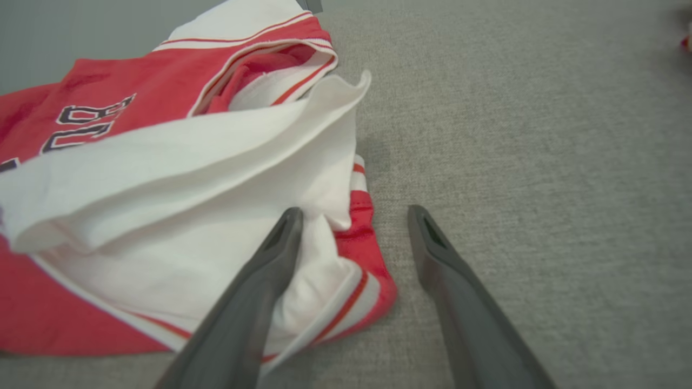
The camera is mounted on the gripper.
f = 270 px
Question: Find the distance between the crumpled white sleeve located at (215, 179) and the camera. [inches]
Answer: 4.0in

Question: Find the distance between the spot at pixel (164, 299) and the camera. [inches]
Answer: 3.7in

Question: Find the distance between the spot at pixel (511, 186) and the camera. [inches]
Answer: 4.0in

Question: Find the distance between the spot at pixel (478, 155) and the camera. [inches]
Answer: 4.4in

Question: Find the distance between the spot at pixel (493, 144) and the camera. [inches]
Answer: 4.5in

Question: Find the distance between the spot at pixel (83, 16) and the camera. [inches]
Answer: 22.5in

